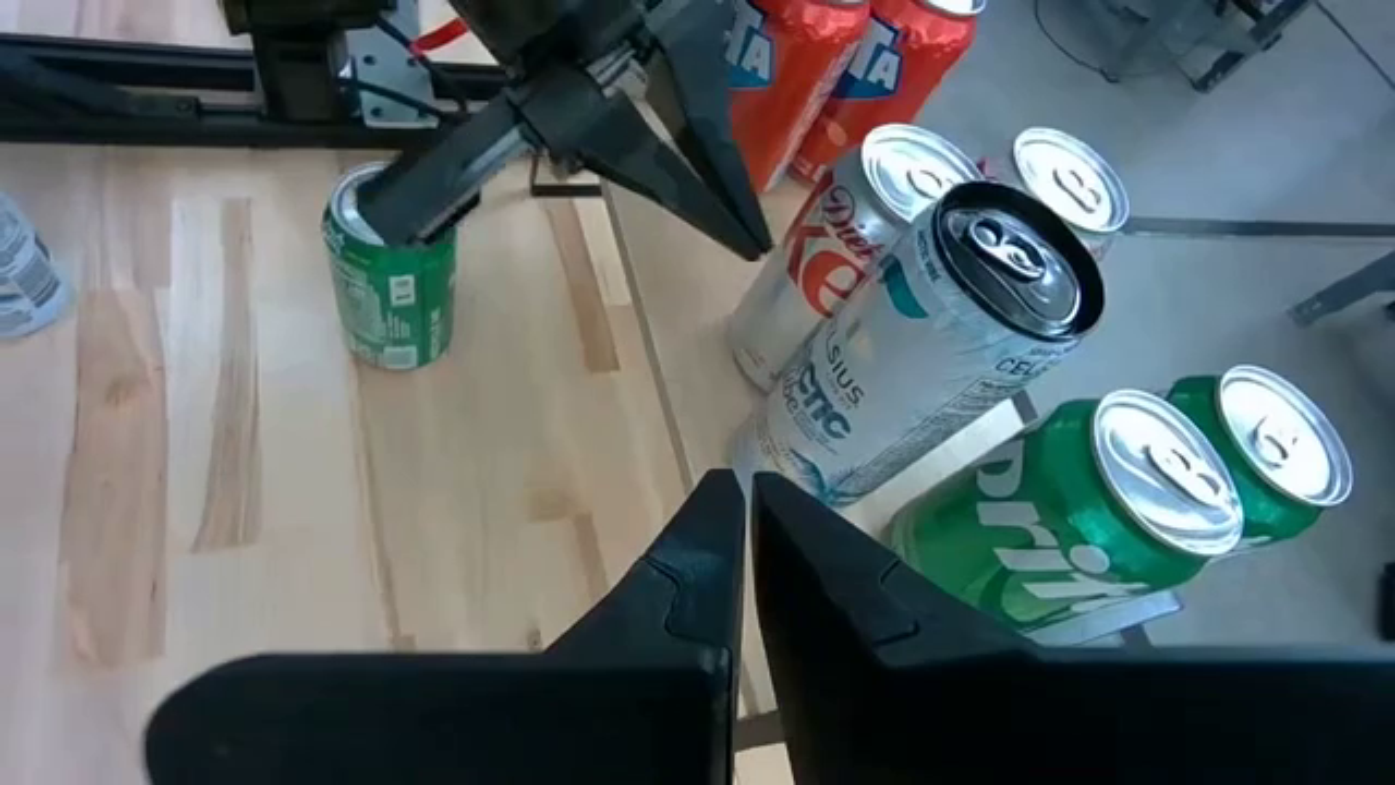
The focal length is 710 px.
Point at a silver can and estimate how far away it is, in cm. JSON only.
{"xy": [899, 173], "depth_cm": 25.2}
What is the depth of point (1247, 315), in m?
2.214
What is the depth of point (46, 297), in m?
0.376
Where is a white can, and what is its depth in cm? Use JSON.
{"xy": [35, 295], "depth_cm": 37.0}
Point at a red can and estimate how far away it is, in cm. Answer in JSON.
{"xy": [792, 44], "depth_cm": 30.8}
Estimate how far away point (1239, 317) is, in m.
2.192
